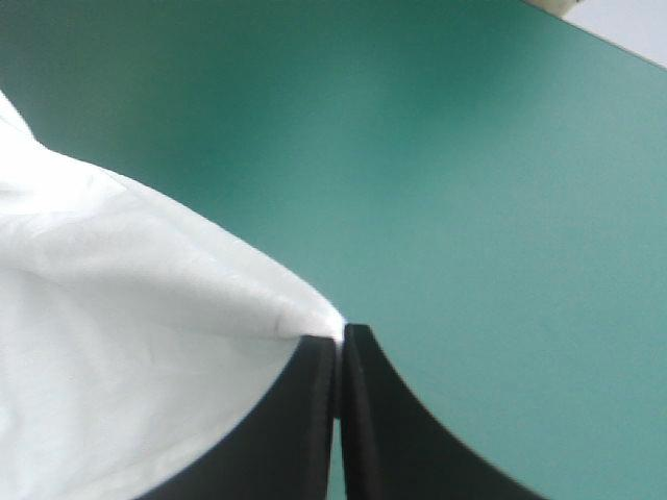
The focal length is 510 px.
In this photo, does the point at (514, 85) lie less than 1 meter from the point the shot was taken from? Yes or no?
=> Yes.
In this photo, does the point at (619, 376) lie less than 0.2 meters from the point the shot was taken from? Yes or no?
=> No.
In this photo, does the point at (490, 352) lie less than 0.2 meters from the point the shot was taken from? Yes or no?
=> No.
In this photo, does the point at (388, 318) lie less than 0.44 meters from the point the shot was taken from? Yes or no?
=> Yes.
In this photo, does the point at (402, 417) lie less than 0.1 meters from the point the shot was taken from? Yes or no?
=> Yes.
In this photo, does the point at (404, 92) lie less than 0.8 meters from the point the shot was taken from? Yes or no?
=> Yes.
